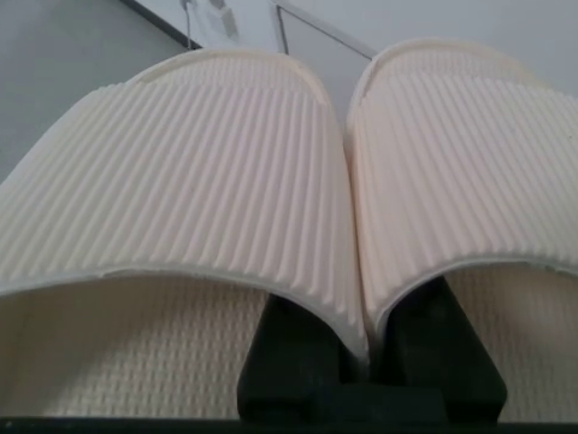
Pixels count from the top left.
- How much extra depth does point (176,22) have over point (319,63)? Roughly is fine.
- 1.1 metres
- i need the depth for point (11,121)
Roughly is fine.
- 1.5 metres
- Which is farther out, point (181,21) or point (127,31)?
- point (127,31)
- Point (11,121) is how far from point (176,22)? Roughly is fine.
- 0.7 metres
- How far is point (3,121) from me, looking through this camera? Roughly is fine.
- 1.5 metres
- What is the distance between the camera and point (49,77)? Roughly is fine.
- 1.6 metres
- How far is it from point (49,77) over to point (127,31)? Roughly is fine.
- 0.3 metres
